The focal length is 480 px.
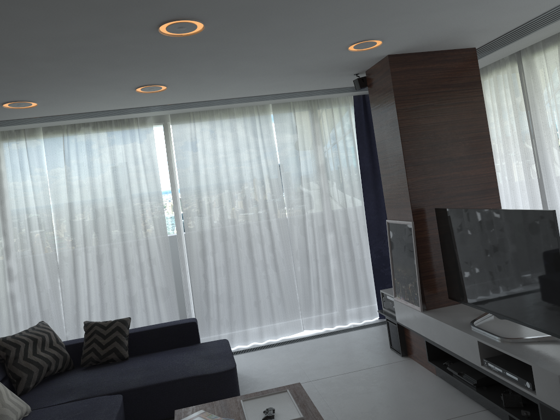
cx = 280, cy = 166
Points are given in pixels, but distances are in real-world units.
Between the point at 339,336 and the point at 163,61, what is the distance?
337cm

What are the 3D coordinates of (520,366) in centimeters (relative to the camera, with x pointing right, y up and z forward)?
(140, -116, 282)

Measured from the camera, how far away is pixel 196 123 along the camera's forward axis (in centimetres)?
525

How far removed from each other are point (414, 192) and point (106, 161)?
3170 millimetres

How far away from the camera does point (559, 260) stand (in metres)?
2.55

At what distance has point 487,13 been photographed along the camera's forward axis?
10.4 ft

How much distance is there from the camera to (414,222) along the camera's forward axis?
3.81m

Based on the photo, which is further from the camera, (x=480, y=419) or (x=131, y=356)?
(x=131, y=356)

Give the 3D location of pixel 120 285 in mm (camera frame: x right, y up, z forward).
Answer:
(-1657, -1230, 5022)

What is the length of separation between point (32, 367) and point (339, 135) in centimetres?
371

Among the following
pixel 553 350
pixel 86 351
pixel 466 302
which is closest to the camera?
pixel 553 350

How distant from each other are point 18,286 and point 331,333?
324 cm

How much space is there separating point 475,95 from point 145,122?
327cm

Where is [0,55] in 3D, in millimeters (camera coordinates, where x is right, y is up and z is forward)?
(-1563, 622, 2699)

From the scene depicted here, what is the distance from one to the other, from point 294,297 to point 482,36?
10.5 ft

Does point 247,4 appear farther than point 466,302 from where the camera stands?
No

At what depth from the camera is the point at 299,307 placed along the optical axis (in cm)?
528

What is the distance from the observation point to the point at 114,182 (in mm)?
5020

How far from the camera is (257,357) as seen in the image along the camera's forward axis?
15.5 ft

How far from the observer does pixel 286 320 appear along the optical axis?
5229mm

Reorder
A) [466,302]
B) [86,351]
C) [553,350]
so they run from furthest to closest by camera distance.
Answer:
[86,351], [466,302], [553,350]

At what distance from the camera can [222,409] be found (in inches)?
114
